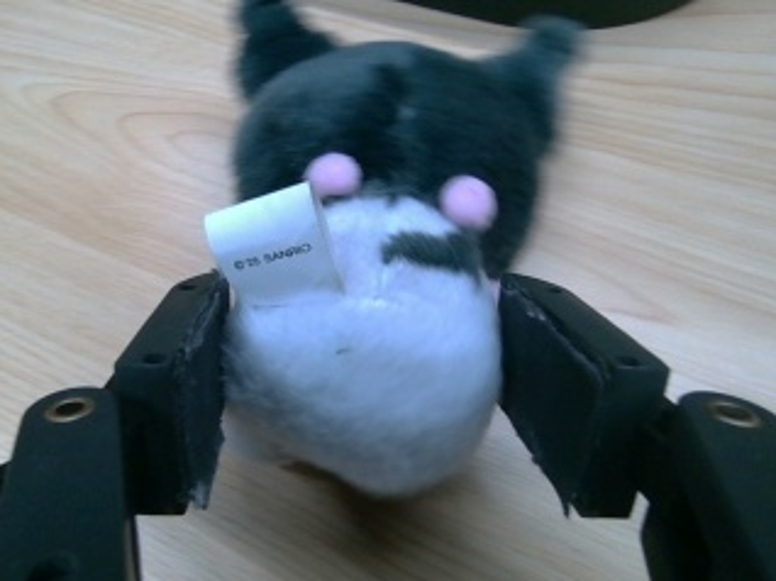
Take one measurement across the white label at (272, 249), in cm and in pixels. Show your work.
Real size ≈ 1.7 cm
Edges: (219, 263), (326, 236)
Size in pixels = √((326 − 219)² + (263 − 236)²) = 110 px
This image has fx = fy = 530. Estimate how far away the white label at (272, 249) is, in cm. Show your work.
Depth = focal length × real size ÷ size in pixels = 530 × 1.7 ÷ 110 = 8.2 cm
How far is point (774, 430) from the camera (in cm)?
6.1
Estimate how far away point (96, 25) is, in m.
0.207
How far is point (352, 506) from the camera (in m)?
0.116
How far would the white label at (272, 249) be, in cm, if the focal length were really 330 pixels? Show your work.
Depth = focal length × real size ÷ size in pixels = 330 × 1.7 ÷ 110 = 5.1 cm
